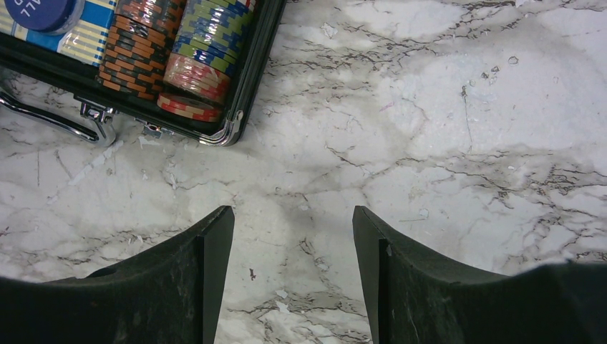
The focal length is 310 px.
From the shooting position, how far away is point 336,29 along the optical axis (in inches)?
8.33

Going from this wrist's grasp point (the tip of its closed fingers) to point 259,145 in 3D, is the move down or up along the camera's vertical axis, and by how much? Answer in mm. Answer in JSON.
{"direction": "up", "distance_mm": 40}

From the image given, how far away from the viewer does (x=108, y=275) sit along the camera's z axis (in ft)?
0.23

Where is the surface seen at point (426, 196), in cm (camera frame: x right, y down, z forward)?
(8.3, 1.6, 21.1)

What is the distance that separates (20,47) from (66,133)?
65 mm

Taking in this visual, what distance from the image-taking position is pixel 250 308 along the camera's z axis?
9.27 inches

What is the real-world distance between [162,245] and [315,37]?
173mm

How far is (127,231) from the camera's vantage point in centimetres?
24.5

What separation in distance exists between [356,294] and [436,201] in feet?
0.28

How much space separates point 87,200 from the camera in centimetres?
24.8

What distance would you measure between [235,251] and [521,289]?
21.5cm

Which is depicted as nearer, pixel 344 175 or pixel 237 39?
pixel 237 39

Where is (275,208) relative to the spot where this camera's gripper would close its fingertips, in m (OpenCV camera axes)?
(-0.017, 0.007, 0.078)

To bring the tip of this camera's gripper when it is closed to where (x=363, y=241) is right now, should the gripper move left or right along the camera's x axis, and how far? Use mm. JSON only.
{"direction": "right", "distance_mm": 28}

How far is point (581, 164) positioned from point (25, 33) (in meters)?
0.38

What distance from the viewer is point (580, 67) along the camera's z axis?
0.632ft

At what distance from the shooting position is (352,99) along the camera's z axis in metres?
0.21

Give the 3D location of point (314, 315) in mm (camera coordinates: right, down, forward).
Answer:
(7, 105, 229)

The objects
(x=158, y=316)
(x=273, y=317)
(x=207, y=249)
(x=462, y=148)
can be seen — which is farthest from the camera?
(x=273, y=317)

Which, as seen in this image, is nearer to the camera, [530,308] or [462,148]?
[530,308]

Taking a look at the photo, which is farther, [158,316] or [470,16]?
[470,16]

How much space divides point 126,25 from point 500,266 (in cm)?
28.3

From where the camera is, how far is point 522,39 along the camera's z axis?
0.643ft

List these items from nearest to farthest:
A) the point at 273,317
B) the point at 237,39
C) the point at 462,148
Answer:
the point at 237,39 < the point at 462,148 < the point at 273,317

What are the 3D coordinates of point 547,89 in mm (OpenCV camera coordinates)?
(155, -54, 196)

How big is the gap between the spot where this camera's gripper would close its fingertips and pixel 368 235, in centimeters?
4.6

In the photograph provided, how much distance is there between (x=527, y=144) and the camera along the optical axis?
0.20m
